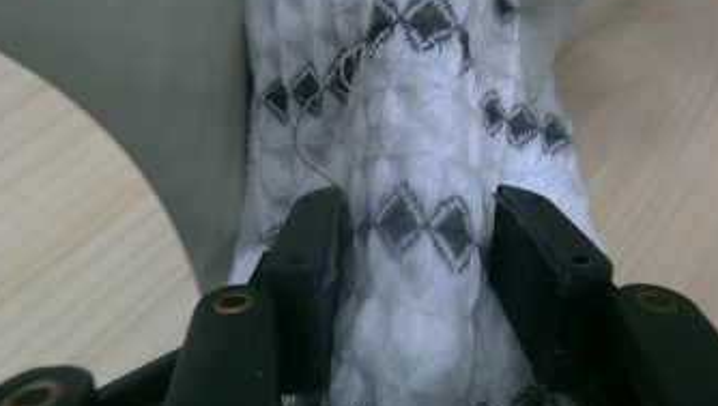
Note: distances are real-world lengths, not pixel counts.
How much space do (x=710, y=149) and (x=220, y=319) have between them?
0.142m

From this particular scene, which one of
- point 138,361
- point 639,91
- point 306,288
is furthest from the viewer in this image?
point 639,91

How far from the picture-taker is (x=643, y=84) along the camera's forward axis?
0.471 feet

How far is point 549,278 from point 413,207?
0.026 m

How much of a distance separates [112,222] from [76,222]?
0.033ft

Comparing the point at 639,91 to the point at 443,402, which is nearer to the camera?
the point at 443,402

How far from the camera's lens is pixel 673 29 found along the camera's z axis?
0.501 ft

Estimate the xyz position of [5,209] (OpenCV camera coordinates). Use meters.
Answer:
(-0.098, 0.002, 0.131)

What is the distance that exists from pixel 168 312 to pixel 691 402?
0.356 feet

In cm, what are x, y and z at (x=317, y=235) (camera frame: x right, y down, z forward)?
(-0.7, 0.5, 8.0)

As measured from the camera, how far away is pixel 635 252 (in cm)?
12.0

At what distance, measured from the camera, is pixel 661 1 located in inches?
6.21

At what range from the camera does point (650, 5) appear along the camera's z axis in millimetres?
157

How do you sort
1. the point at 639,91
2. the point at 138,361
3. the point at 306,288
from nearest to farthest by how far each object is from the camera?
1. the point at 306,288
2. the point at 138,361
3. the point at 639,91

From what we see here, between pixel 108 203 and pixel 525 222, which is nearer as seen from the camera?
pixel 525 222

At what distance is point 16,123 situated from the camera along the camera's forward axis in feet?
0.467

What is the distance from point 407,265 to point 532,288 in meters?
0.021

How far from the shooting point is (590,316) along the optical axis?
71 mm

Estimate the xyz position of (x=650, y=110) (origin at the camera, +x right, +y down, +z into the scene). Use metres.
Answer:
(0.089, -0.028, 0.139)

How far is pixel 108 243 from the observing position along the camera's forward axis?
0.126m

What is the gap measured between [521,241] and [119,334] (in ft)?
0.320

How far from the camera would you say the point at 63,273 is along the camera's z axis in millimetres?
123

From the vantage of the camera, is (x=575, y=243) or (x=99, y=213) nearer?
(x=575, y=243)
